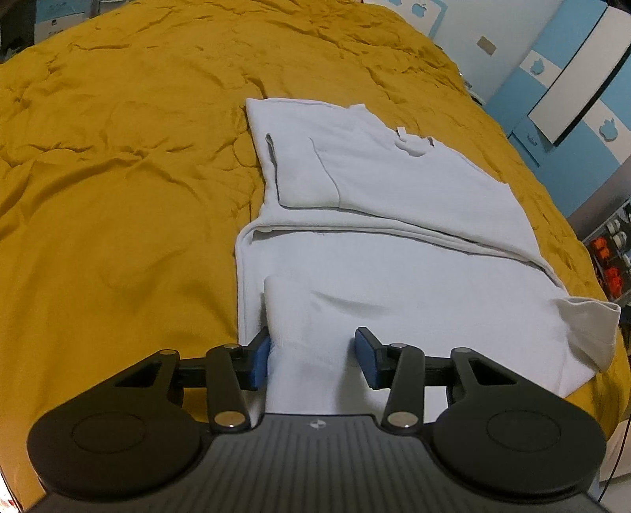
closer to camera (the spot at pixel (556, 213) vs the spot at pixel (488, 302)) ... the spot at pixel (488, 302)
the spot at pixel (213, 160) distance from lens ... 25.4 cm
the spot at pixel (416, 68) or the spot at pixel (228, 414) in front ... the spot at pixel (228, 414)
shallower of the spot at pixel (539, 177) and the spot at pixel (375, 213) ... the spot at pixel (375, 213)
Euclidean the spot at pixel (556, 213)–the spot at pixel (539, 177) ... 124.1 cm
